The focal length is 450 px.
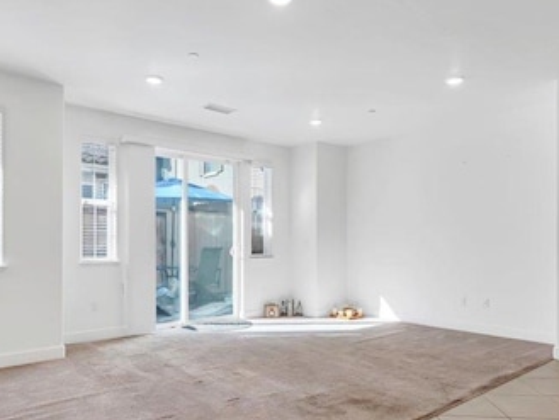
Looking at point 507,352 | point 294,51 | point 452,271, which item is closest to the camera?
point 294,51

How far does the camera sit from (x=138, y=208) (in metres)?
5.57

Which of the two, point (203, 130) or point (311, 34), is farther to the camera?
point (203, 130)

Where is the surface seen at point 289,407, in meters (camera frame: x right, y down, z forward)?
(0.07, 1.38, 3.07)

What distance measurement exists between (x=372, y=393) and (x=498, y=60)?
9.80 ft

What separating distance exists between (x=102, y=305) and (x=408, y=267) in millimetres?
4136

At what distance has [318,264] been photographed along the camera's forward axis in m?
6.95

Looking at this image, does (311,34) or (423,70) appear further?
(423,70)

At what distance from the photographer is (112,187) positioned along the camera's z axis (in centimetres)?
549

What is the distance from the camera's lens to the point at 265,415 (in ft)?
9.54

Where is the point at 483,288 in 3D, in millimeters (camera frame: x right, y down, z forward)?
(2520, 992, 5638)

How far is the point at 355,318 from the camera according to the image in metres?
6.69

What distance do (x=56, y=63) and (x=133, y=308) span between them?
9.51 feet

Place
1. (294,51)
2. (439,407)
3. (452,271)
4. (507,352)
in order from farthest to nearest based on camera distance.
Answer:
1. (452,271)
2. (507,352)
3. (294,51)
4. (439,407)

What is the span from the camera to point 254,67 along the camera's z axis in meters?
4.07

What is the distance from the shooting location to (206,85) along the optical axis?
14.9ft

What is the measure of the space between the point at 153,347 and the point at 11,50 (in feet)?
10.2

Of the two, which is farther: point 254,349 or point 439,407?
point 254,349

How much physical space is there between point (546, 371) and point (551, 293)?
4.42 feet

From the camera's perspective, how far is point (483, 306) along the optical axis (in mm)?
5630

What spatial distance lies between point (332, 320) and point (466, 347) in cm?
213

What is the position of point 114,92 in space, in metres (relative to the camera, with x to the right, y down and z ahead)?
(-1.72, -1.20, 4.73)

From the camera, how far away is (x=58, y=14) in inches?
122
